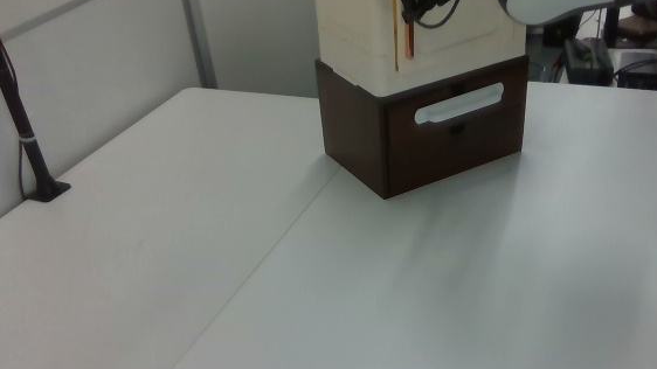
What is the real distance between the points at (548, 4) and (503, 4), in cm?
6.3
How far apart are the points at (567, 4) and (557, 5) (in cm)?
1.3
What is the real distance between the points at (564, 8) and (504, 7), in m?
0.078
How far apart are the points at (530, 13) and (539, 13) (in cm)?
1.2
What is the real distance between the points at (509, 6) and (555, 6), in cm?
6.1
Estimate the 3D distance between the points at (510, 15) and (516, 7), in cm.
2.2
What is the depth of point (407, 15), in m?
1.186
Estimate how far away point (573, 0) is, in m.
0.916
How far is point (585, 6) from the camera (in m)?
0.924
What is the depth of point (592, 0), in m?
0.912
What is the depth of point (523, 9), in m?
0.936
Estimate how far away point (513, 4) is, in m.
0.936
